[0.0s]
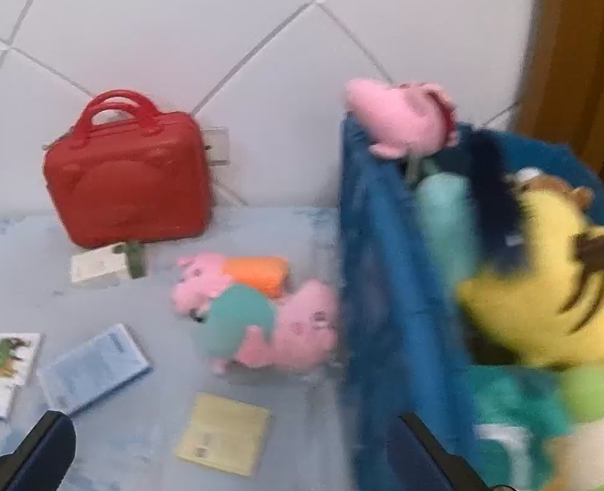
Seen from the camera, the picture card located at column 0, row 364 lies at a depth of 45.5 cm.
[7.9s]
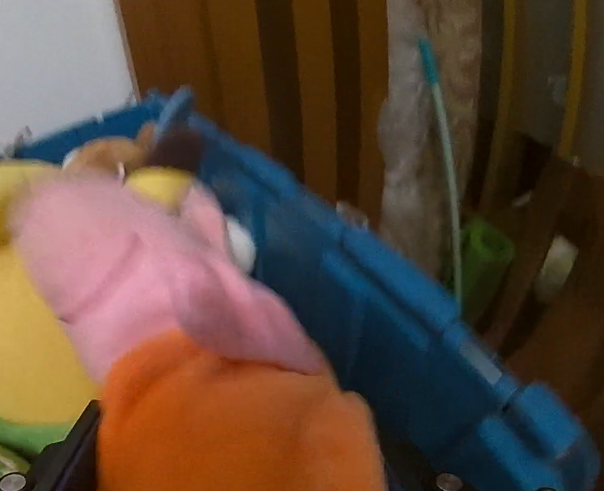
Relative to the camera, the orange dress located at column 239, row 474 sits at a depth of 7.2 cm.
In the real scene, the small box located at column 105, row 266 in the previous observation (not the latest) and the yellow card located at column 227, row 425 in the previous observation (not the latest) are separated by 35.5 cm, point to point.
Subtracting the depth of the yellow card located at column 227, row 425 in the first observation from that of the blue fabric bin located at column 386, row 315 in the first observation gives -14.8 cm.
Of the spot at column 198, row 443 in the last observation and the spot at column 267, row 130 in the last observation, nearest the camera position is the spot at column 198, row 443 in the last observation.
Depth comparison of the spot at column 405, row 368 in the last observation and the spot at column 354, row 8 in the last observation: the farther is the spot at column 354, row 8 in the last observation.
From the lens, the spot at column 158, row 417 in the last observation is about 8.1 cm away.
